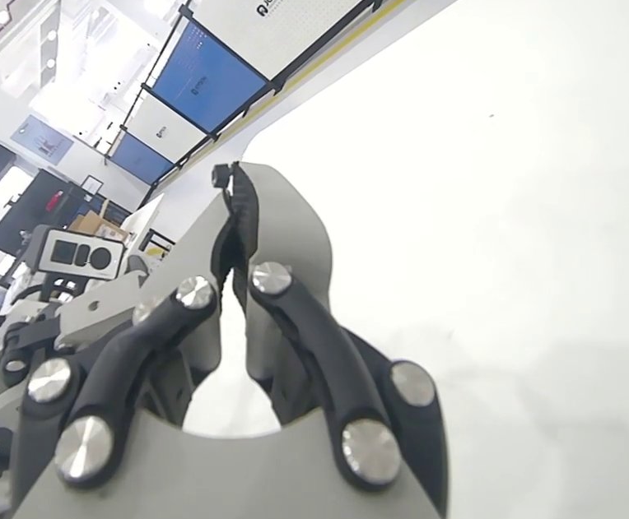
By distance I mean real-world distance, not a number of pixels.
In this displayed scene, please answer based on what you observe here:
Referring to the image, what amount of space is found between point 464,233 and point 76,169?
230.73 inches

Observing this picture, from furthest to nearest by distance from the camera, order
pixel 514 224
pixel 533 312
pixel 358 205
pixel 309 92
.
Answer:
pixel 309 92 > pixel 358 205 > pixel 514 224 > pixel 533 312

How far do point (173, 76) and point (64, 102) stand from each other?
3.64m

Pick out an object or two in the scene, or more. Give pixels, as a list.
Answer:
- zip tie [224,173]

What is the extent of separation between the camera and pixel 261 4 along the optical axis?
2.46 metres

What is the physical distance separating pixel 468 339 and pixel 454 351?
0.01m

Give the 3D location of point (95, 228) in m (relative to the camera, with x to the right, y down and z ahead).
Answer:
(-1.096, -0.160, 1.699)

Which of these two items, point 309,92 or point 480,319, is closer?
point 480,319

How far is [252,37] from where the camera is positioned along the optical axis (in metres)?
2.75

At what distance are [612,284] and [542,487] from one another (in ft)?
0.32

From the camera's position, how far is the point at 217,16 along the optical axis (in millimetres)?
2602

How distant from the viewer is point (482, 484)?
213mm

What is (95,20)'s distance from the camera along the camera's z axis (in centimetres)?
531.3

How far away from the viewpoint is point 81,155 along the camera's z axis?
15.659ft

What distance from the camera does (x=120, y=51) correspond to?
5578mm

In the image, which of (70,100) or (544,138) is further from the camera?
(70,100)

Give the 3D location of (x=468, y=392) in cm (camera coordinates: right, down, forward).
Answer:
(7.9, 6.7, 23.6)

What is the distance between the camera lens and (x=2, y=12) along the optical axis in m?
4.83
